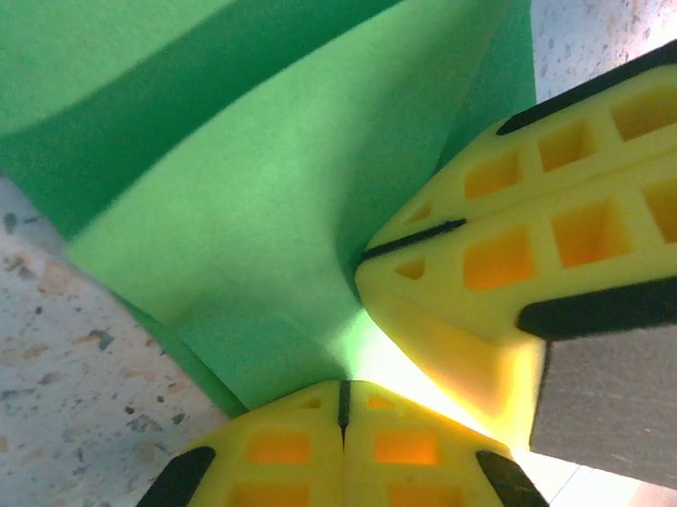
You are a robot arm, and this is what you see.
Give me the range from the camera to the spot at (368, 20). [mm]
67 mm.
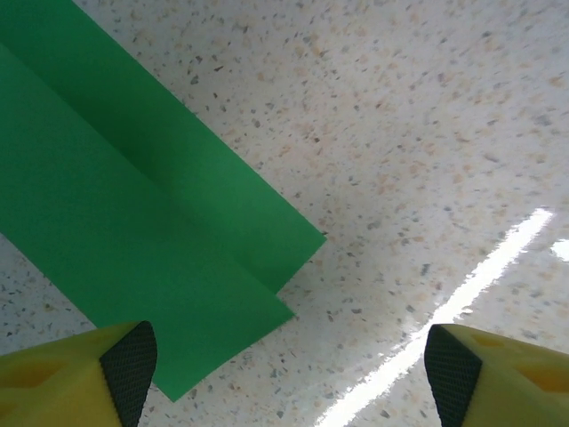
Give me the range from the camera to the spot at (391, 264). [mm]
148 mm.
